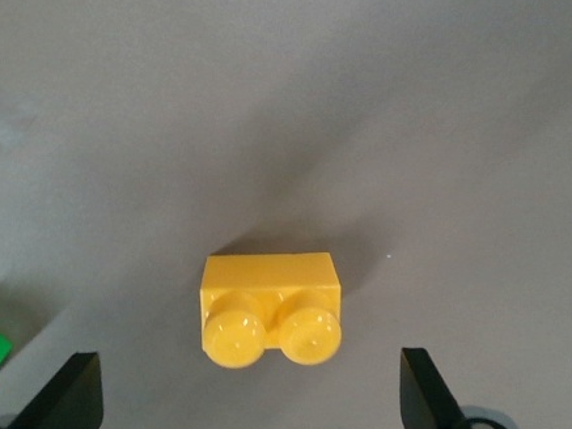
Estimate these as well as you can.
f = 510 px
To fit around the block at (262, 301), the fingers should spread 6.1 cm.
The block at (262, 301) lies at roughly 22.5 cm from the camera.
